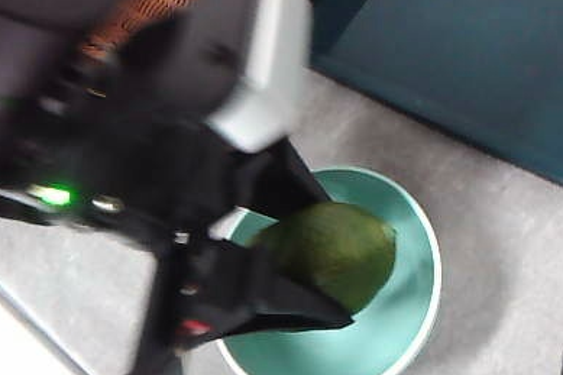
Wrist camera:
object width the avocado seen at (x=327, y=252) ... 0.053m
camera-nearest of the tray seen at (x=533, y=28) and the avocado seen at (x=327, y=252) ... the avocado
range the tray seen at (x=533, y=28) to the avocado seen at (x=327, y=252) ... 0.216m
